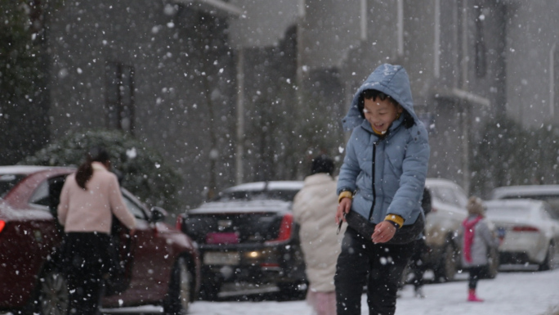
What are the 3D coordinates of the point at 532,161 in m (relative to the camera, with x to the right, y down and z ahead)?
(10.17, 0.16, 39.62)

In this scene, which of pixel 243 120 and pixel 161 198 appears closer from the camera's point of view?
pixel 161 198

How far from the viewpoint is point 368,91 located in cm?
470

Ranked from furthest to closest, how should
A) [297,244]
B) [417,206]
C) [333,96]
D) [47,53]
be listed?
[333,96]
[47,53]
[297,244]
[417,206]

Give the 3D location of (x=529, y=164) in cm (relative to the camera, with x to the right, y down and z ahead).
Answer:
(1000, 26, 3947)

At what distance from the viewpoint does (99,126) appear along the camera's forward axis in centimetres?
1766

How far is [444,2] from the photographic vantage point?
109ft

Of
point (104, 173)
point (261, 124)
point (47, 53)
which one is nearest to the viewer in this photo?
point (104, 173)

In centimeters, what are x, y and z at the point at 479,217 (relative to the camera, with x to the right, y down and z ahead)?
(241, 72, 1189)

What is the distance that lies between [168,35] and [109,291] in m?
12.8

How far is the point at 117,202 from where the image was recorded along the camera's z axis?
7203mm

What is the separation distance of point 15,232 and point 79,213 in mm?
486

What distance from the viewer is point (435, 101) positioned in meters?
34.5

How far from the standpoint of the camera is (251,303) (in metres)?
10.4

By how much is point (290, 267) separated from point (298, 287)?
3.00 ft

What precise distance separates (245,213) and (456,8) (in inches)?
1011

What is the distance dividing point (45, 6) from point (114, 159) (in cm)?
370

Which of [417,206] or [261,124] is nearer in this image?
[417,206]

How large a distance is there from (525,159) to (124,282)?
32669 millimetres

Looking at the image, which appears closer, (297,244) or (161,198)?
(297,244)

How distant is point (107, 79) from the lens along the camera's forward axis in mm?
18109

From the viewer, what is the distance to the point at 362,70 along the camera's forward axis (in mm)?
27094

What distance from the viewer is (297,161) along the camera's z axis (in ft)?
68.1
